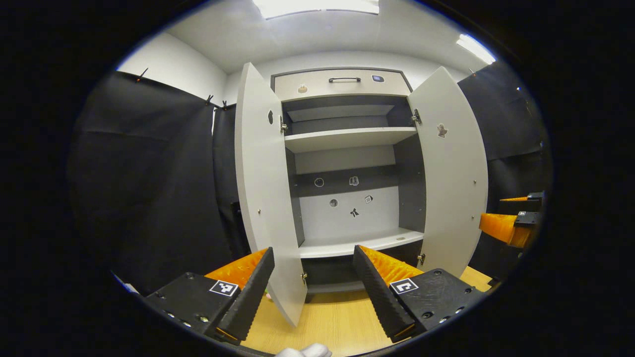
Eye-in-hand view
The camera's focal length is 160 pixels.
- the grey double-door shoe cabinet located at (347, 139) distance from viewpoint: 241 millimetres
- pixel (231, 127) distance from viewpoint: 468 millimetres
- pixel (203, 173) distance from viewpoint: 396 millimetres
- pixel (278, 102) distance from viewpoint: 204 millimetres
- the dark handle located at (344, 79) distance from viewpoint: 204 millimetres
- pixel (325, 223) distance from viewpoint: 314 millimetres
